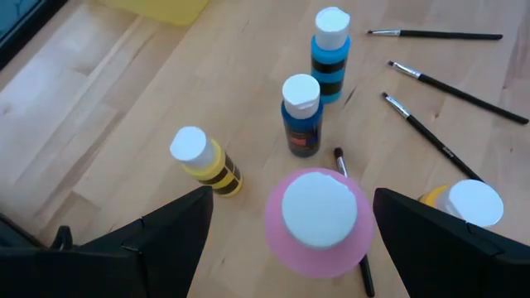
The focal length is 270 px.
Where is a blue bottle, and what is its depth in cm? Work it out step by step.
Location: (330, 41)
Endpoints: (311, 55), (347, 55)
Size in the image = 347 − 311 = 36 px
Actual size ≈ 3.0 cm
Depth = focal length × actual size ÷ size in the image = 270 × 3.0 ÷ 36 = 22.5 cm
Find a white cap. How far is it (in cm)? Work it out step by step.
Location: (319, 203)
Endpoints: (291, 183), (345, 237)
Size in the image = √((345 − 291)² + (237 − 183)²) = 76 px
Actual size ≈ 2.7 cm
Depth = focal length × actual size ÷ size in the image = 270 × 2.7 ÷ 76 = 9.6 cm
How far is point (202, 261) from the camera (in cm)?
25.3
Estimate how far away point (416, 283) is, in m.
0.081
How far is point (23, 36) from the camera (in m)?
0.405
